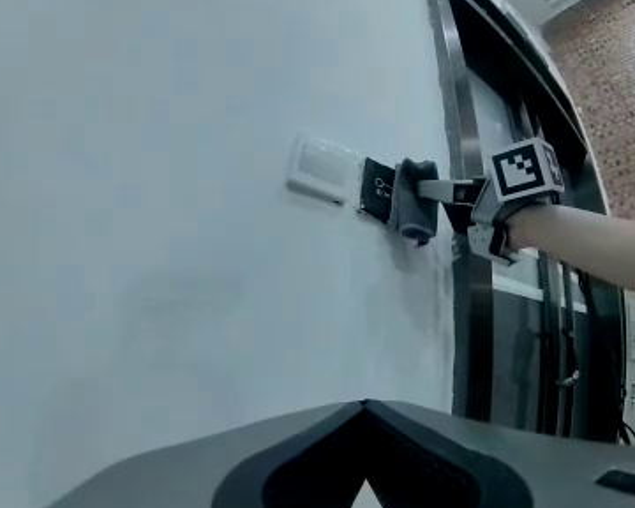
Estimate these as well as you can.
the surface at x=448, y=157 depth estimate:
469 mm
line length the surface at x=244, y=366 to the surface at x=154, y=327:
94 mm
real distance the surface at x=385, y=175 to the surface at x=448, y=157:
202 mm
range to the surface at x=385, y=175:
370 mm
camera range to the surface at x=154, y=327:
236 mm
